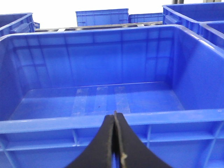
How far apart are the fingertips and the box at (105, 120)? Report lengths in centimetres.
About 1.9 centimetres straight-line.
